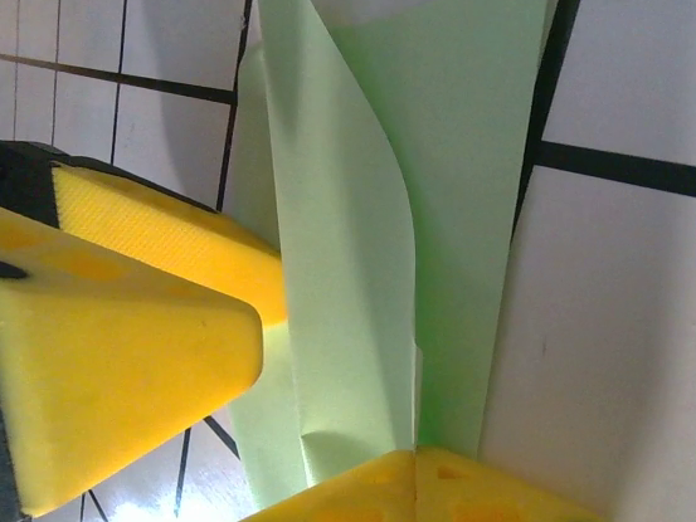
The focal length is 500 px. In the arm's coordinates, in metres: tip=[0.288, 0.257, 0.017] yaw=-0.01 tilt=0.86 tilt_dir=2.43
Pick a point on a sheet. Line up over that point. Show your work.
Sheet: pixel (365, 238)
Going straight down, the gripper lands at: (435, 468)
Error right in the image ≈ -0.009 m
Error up in the image ≈ 0.046 m
Image right, in the arm's axes = (cos(yaw), sin(yaw)) = (cos(-0.01), sin(-0.01)) = (1.000, -0.010)
Image up, in the arm's axes = (-sin(yaw), cos(yaw)) = (0.010, 1.000)
Move = error right * image right + error up * image up = -0.009 * (1.000, -0.010) + 0.046 * (0.010, 1.000) = (-0.009, 0.046) m
Goal = tip + move = (0.288, 0.257) + (-0.009, 0.046) = (0.279, 0.303) m
Length of the move = sqrt((-0.009)^2 + 0.046^2) = 0.047 m
Lined up to begin with (within 0.02 m)? 0.047 >= 0.02, so no
